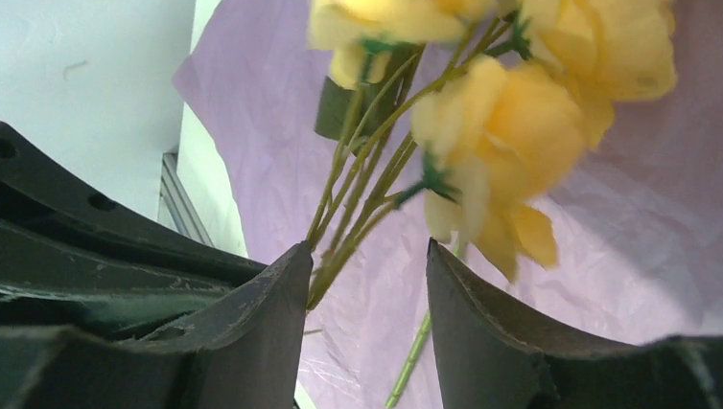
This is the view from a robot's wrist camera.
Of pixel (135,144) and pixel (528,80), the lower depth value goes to pixel (528,80).
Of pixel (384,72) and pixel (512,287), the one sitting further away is pixel (512,287).
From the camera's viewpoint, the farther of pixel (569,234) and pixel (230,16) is pixel (230,16).
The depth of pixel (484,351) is 7.4 centimetres.
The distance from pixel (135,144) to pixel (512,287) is 60.4 centimetres.
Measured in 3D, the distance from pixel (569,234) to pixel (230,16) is 35.5 centimetres.
